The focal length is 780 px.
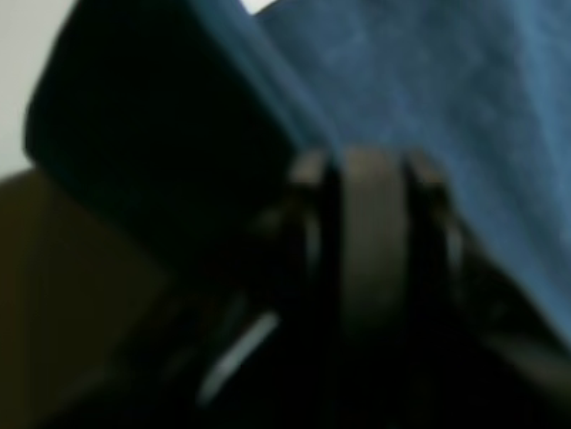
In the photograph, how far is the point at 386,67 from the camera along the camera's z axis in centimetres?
24.5

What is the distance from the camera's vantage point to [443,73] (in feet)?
0.83

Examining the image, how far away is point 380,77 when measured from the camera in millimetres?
244

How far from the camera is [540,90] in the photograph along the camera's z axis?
0.26 m

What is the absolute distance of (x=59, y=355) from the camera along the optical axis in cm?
19.2

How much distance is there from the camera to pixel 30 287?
0.638ft

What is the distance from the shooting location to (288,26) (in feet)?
0.78

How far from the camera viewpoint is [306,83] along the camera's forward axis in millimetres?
235

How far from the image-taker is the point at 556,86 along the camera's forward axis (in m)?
0.27

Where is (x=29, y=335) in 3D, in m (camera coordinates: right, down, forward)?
(-0.061, 0.029, 0.191)
